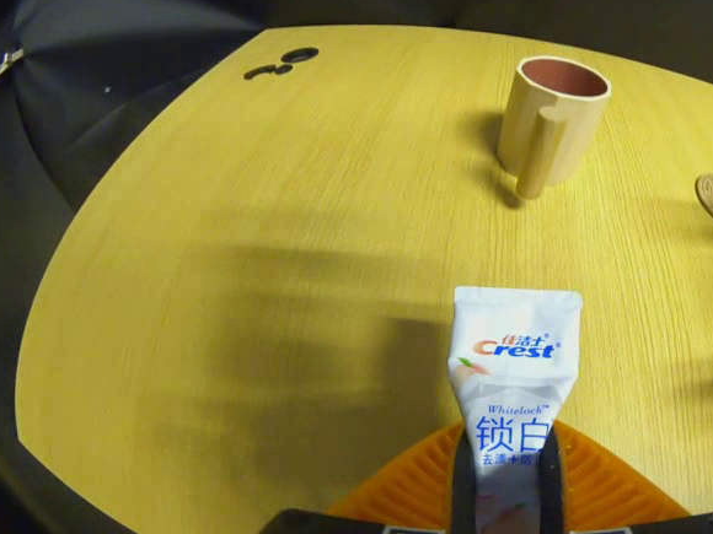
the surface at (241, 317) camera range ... 265 mm.
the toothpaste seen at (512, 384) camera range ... 116 mm.
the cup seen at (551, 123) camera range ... 209 mm.
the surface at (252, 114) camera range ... 408 mm.
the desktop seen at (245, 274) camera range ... 284 mm.
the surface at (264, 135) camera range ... 379 mm.
